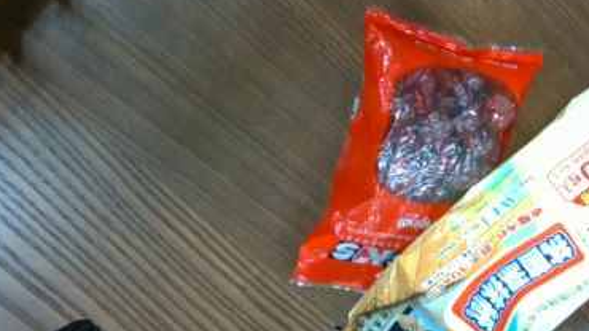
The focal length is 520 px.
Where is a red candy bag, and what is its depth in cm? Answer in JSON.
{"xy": [440, 99], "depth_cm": 27.6}
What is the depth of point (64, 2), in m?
0.265
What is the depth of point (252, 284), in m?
0.311
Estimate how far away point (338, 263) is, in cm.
29.9
